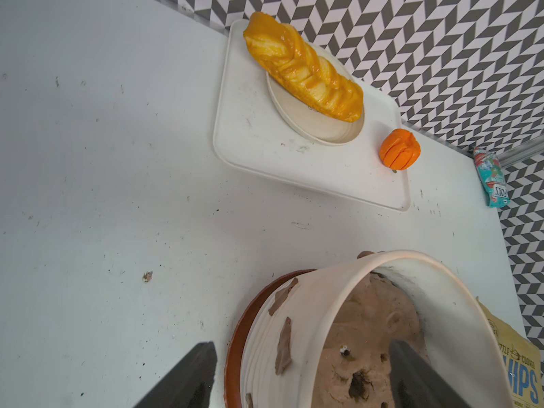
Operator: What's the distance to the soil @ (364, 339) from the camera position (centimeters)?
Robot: approx. 19.4 centimeters
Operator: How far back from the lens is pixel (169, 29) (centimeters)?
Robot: approx. 35.1 centimeters
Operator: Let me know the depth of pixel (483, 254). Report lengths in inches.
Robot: approx. 21.0 inches
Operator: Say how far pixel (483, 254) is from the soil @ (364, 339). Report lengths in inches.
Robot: approx. 21.6 inches
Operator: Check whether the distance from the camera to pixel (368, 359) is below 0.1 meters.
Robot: nope
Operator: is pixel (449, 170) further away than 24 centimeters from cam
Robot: yep
